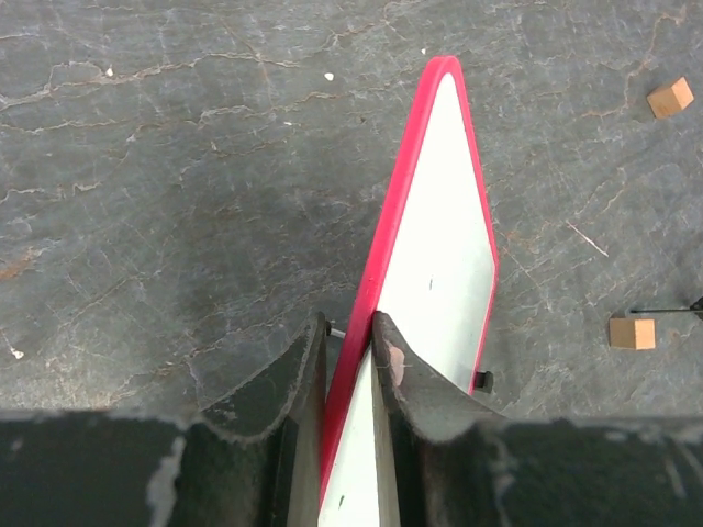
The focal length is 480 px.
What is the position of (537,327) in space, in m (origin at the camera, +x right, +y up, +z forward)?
(0.177, -0.061, 0.448)

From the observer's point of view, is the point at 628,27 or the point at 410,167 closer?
the point at 410,167

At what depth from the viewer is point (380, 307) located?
0.474ft

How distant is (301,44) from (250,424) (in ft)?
1.17

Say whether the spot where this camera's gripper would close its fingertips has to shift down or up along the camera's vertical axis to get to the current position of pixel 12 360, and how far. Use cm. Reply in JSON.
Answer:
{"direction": "down", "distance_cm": 3.8}

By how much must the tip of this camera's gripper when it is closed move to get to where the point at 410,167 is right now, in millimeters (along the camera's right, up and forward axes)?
(20, 50, 3)

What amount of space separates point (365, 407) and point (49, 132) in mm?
274

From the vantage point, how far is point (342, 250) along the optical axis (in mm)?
371

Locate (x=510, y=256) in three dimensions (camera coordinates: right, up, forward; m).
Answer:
(0.148, 0.007, 0.441)

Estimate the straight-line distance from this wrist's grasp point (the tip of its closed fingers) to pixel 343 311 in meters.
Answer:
0.22

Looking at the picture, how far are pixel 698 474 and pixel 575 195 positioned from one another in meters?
0.50

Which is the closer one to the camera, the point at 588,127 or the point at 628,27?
the point at 588,127

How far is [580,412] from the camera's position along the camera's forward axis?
464mm

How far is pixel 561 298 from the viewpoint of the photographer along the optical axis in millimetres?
464

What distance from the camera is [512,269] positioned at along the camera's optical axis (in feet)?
1.44

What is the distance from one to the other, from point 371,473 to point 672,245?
0.54 m

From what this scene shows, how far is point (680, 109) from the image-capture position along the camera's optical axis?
1.717 feet

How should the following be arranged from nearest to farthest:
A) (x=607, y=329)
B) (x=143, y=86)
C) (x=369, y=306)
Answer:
(x=369, y=306), (x=143, y=86), (x=607, y=329)

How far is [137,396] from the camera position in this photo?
0.30 metres

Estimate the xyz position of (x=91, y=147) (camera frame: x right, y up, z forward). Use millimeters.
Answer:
(-166, 74, 304)

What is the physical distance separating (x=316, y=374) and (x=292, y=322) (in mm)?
253

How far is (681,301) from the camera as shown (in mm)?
543

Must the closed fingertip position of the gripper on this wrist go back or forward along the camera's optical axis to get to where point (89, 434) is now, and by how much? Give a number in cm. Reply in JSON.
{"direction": "back", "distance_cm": 11.6}

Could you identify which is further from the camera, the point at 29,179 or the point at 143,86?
the point at 143,86

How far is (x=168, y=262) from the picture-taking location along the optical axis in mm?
318

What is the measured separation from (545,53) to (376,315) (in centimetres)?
45.2

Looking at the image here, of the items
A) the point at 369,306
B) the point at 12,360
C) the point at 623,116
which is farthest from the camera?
the point at 623,116
